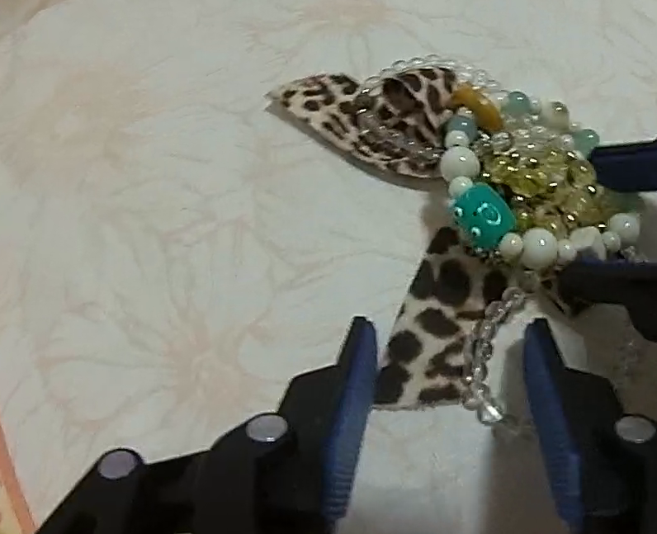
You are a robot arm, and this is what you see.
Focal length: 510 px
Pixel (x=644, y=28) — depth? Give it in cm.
Pixel (x=644, y=28) lies at roughly 14.8 centimetres from the camera.

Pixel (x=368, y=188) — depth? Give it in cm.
Pixel (x=368, y=188) lies at roughly 14.2 centimetres from the camera.

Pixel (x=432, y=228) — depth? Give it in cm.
Pixel (x=432, y=228) lies at roughly 13.5 centimetres from the camera.

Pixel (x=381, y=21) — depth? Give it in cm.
Pixel (x=381, y=21) lies at roughly 16.3 centimetres from the camera.

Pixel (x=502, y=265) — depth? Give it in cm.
Pixel (x=502, y=265) lies at roughly 12.3 centimetres from the camera.

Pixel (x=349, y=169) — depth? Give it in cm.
Pixel (x=349, y=169) lies at roughly 14.4 centimetres from the camera.

